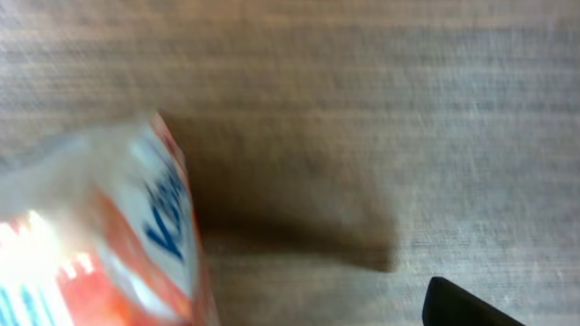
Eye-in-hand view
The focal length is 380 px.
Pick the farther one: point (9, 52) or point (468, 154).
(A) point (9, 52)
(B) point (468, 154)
B
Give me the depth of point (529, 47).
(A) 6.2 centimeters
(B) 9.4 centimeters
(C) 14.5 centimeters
B
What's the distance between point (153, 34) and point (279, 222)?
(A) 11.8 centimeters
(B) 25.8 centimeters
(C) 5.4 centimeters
C
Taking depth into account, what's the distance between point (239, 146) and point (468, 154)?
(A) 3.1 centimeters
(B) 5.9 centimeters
B
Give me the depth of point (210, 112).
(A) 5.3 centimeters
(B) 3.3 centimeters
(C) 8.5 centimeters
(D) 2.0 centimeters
C
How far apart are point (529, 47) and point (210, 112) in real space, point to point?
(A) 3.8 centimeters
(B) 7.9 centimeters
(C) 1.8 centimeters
B
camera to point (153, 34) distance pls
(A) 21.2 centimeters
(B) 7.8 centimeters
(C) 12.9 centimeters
B
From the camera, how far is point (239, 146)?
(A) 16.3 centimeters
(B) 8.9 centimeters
B
